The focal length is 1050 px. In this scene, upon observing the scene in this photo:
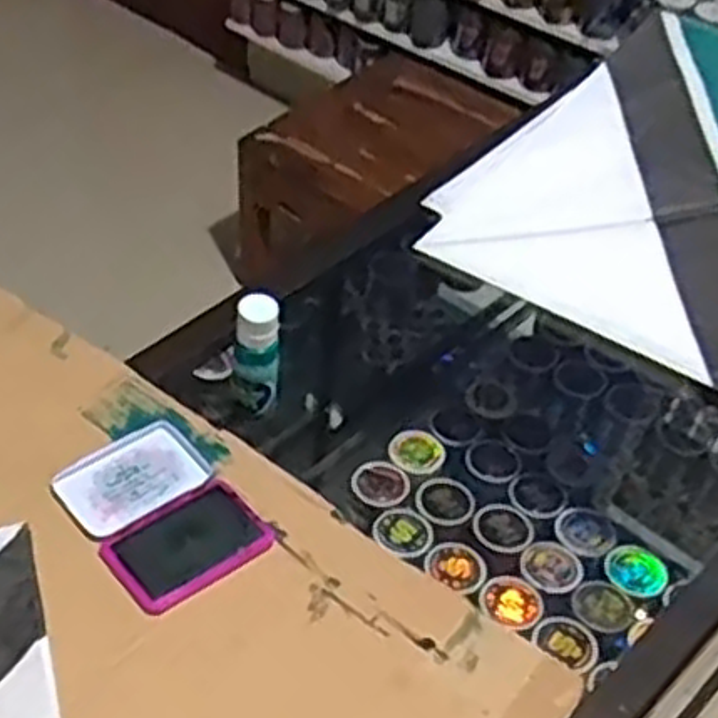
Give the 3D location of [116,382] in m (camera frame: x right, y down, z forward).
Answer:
(-0.184, 0.018, 0.778)

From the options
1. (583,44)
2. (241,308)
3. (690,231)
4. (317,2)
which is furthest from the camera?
(317,2)

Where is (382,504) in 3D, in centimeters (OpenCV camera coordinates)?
(2.1, 14.2, 101.6)

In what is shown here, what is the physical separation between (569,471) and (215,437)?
0.451m

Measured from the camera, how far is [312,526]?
0.702 m

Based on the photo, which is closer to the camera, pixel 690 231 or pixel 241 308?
pixel 241 308

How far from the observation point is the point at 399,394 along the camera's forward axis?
5.266 feet

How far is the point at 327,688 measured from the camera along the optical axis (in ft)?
2.045

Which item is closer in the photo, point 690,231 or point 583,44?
point 690,231

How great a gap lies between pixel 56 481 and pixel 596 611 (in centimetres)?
50.8

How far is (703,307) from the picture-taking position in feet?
2.904

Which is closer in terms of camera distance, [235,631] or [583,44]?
[235,631]

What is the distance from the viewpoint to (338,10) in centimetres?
236.4

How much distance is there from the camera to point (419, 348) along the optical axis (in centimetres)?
160.9

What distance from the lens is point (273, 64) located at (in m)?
2.810

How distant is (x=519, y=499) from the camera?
3.413 feet

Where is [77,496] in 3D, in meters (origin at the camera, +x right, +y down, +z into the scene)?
(-0.194, 0.095, 0.699)

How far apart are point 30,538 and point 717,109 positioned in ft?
2.338

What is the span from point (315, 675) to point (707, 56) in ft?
2.273

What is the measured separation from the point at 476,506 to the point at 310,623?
40.0 centimetres

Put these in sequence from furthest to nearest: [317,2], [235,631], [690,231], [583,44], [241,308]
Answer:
[317,2] > [583,44] > [690,231] > [241,308] > [235,631]

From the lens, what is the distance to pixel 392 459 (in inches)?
41.73

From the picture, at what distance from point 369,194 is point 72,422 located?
4.275 feet
